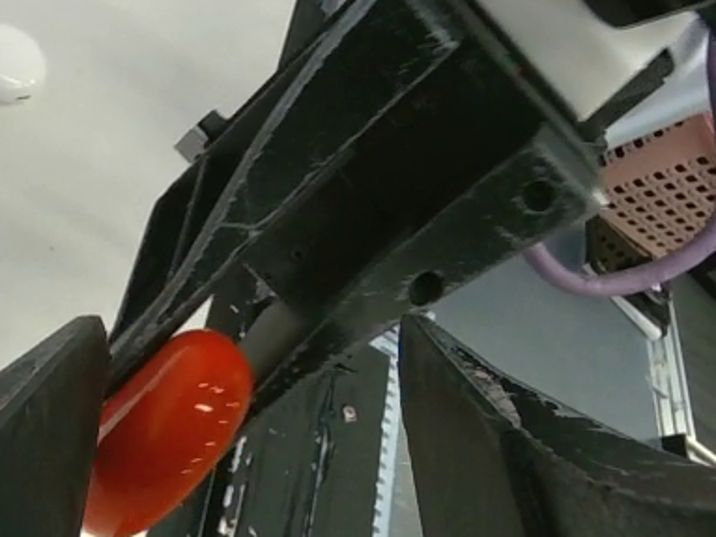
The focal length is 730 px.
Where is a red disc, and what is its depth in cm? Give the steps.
Position in the image: (176, 416)
Edges: (117, 393), (201, 478)
Size in pixels = √((201 - 117)² + (478 - 393)²) = 120 px
True size ≈ 2.5 cm
Depth = focal length · true size / size in pixels = 730 · 2.5 / 120 = 15.2 cm
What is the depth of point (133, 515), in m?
0.145
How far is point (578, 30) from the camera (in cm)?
16.3
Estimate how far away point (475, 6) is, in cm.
16.9
